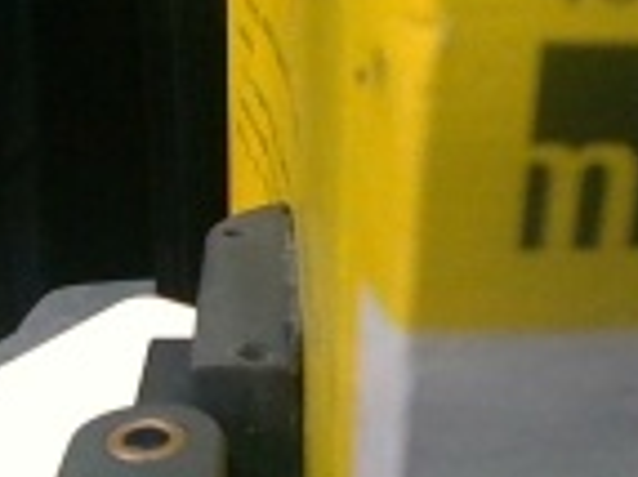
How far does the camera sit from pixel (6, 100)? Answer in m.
1.560 m.

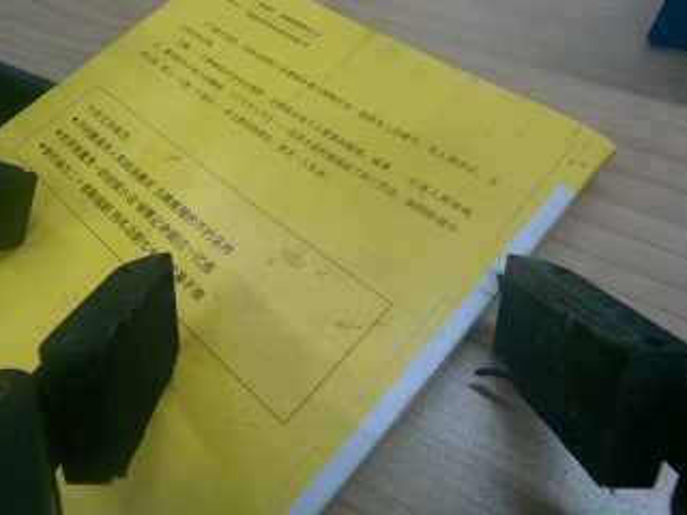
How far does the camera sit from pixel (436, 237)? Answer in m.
0.111 m.

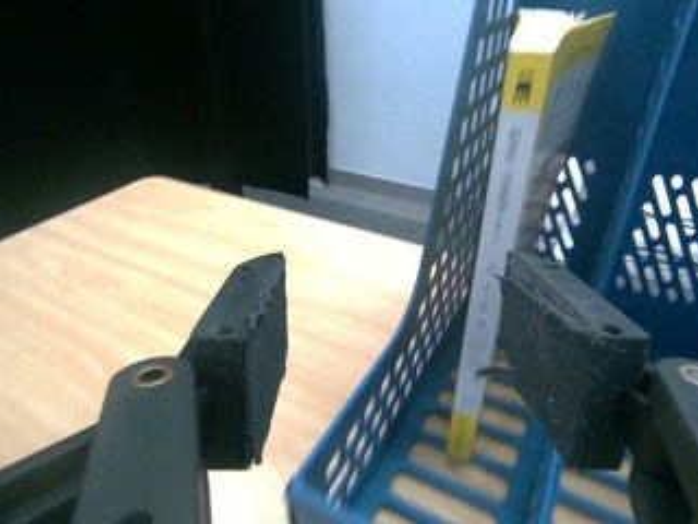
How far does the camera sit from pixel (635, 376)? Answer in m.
0.068 m.

